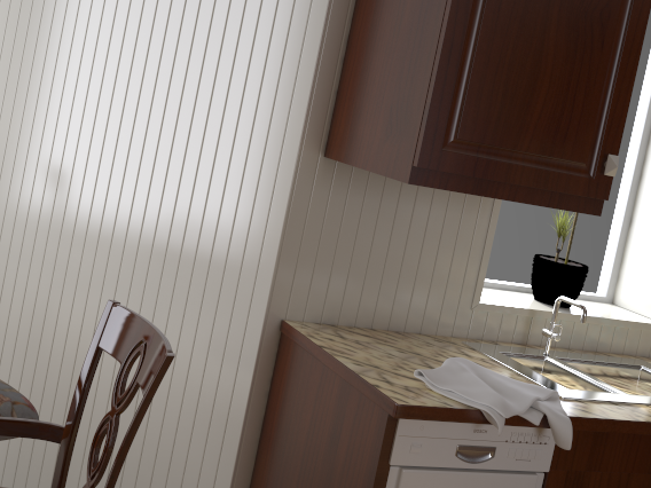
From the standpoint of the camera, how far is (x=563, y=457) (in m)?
2.43

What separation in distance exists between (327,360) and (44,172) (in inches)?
47.2

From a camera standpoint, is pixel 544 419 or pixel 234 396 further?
pixel 234 396

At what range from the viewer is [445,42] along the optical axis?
7.27 ft

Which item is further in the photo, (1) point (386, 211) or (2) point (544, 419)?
(1) point (386, 211)

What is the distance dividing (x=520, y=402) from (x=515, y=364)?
1.39ft

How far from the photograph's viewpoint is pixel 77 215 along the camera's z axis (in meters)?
3.03

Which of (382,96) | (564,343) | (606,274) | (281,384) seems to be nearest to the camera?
(382,96)

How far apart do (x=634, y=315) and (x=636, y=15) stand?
1.23 m

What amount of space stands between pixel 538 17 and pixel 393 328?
978 mm

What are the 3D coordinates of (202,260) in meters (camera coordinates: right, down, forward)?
(-0.34, 0.05, 2.79)

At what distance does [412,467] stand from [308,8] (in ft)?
3.82

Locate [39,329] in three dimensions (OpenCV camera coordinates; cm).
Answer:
(-88, 26, 312)

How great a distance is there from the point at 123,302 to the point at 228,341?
39 cm

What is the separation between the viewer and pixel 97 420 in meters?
2.99

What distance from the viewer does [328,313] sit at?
2764 mm

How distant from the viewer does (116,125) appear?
9.66ft

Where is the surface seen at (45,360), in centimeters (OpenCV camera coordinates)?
(-86, 36, 310)

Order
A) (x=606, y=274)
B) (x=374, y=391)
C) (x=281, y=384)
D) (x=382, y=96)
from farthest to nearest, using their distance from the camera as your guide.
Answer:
(x=606, y=274) > (x=281, y=384) > (x=382, y=96) > (x=374, y=391)

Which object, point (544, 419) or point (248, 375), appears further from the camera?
point (248, 375)

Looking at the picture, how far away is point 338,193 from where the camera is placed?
2.70 metres

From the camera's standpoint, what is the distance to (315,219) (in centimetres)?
269

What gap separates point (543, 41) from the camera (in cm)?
233
